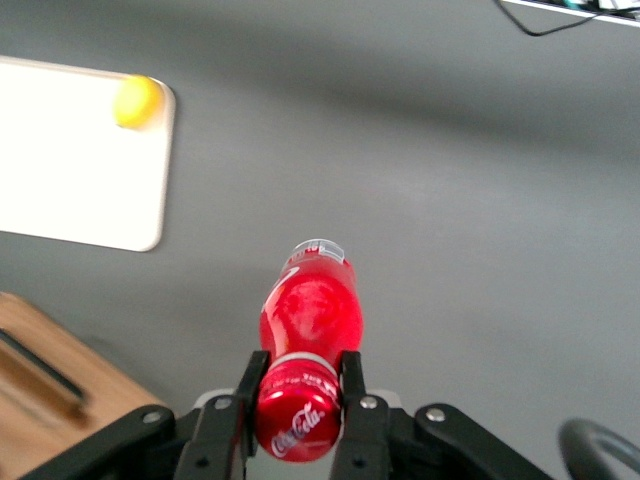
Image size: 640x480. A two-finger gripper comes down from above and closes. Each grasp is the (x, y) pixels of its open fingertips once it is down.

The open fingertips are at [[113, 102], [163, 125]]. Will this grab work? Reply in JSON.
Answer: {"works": true}

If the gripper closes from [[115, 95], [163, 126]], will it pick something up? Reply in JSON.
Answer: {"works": true}

